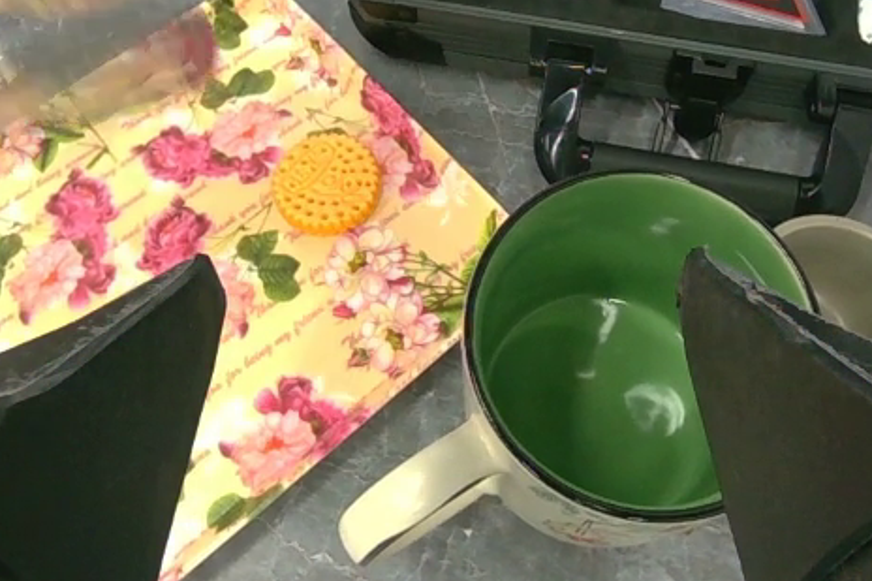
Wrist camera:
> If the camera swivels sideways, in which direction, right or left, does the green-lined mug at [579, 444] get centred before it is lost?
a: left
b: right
b
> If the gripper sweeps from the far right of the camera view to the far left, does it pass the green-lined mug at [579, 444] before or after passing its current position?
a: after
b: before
b
